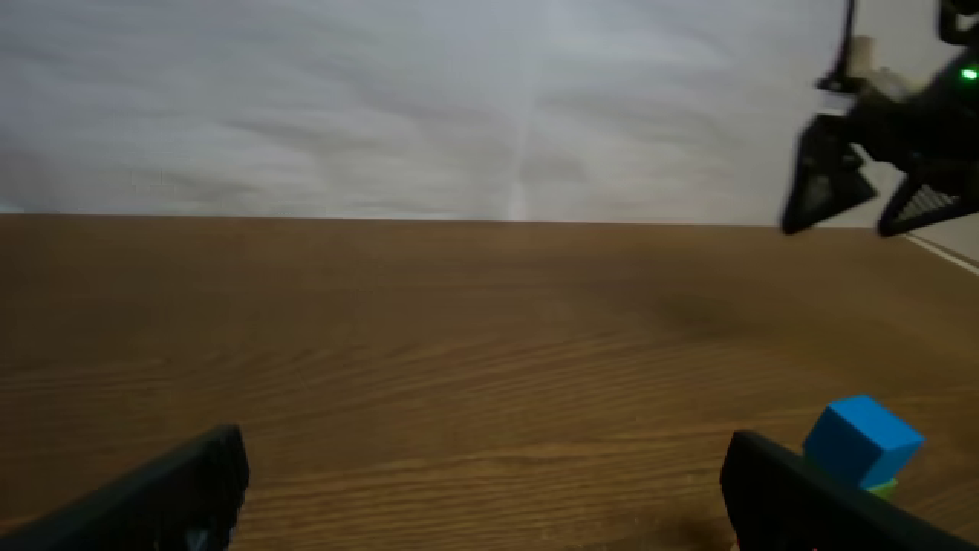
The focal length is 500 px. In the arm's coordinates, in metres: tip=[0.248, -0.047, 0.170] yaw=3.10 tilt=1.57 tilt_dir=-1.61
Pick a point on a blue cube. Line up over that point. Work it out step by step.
Blue cube: pixel (865, 438)
Where the gripper would land: below the picture
Offset right in the picture: about 0.179 m
Offset up in the picture: about 0.107 m
Picture right, in the arm's axes = (cos(yaw), sin(yaw)) = (cos(3.10), sin(3.10)) = (-0.999, 0.042)
Picture up, in the arm's axes = (-sin(yaw), cos(yaw)) = (-0.042, -0.999)
Move = offset right * picture right + offset up * picture up = 0.179 * (-0.999, 0.042) + 0.107 * (-0.042, -0.999) = (-0.183, -0.099) m
Target = tip + move = (0.248, -0.047) + (-0.183, -0.099) = (0.065, -0.146) m
Length of the move = sqrt((-0.183)^2 + (-0.099)^2) = 0.208 m
Already lined up (within 0.02 m)? 0.208 >= 0.02, so no
